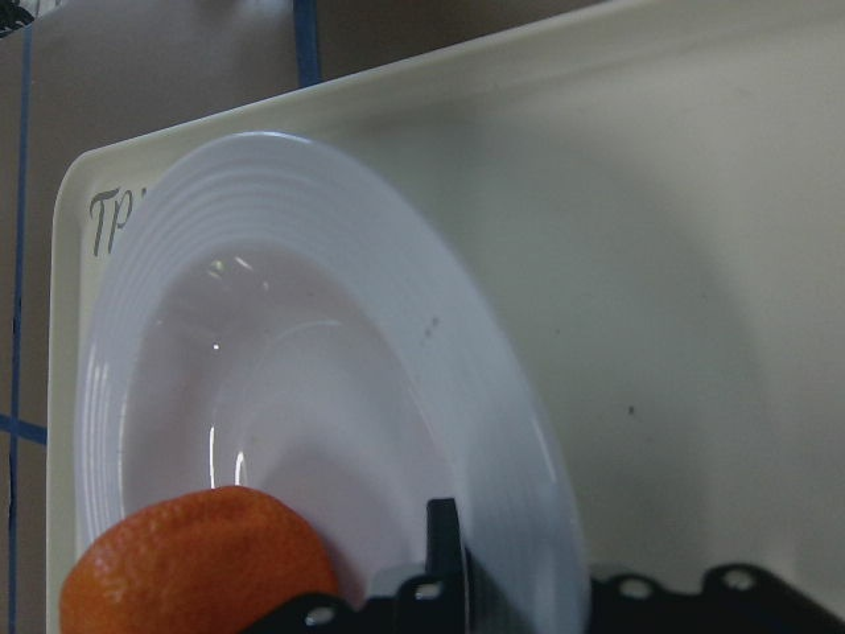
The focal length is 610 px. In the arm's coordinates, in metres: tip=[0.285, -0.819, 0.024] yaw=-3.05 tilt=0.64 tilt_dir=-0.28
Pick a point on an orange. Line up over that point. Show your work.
Orange: at (203, 562)
Spot straight below the gripper: (504, 524)
Offset right in the image ≈ -0.058 m
Offset up in the image ≈ -0.005 m
Image right, in the arm's axes = (cos(yaw), sin(yaw)) = (cos(-3.05), sin(-3.05)) = (-0.996, -0.091)
Image up, in the arm's axes = (-sin(yaw), cos(yaw)) = (0.091, -0.996)
Move = offset right · image right + offset up · image up = -0.058 · (-0.996, -0.091) + (-0.005) · (0.091, -0.996) = (0.057, 0.010) m
New position = tip + move = (0.285, -0.819) + (0.057, 0.010) = (0.342, -0.809) m
Distance to move = √(0.057² + 0.010²) = 0.058 m
Lined up already (within 0.02 m)? 0.058 ≥ 0.02, so no
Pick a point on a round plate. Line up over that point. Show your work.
Round plate: at (295, 344)
Spot straight below the gripper: (504, 524)
Offset right in the image ≈ -0.054 m
Offset up in the image ≈ 0.053 m
Image right, in the arm's axes = (cos(yaw), sin(yaw)) = (cos(-3.05), sin(-3.05)) = (-0.996, -0.091)
Image up, in the arm's axes = (-sin(yaw), cos(yaw)) = (0.091, -0.996)
Move = offset right · image right + offset up · image up = -0.054 · (-0.996, -0.091) + 0.053 · (0.091, -0.996) = (0.059, -0.048) m
New position = tip + move = (0.285, -0.819) + (0.059, -0.048) = (0.344, -0.867) m
Distance to move = √(0.059² + (-0.048)²) = 0.076 m
Lined up already (within 0.02 m)? 0.076 ≥ 0.02, so no
